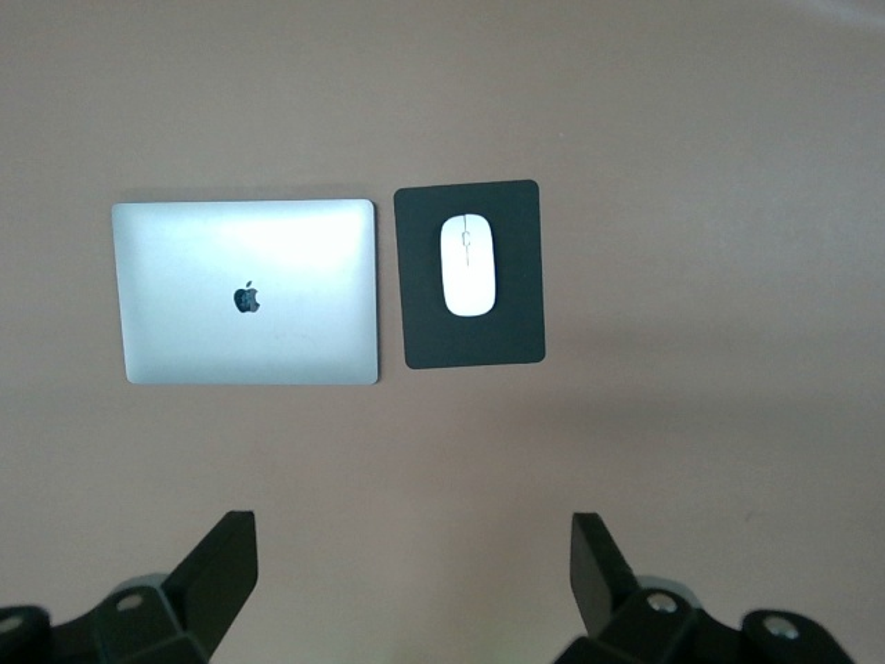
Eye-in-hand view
### ok so the white mouse near column 465, row 235 or the silver laptop near column 253, row 291, which is the big one
the silver laptop

### Please work out how wide the silver laptop near column 253, row 291 is.
209 millimetres

### I'd like to know the width of the white mouse near column 465, row 235.
59 millimetres

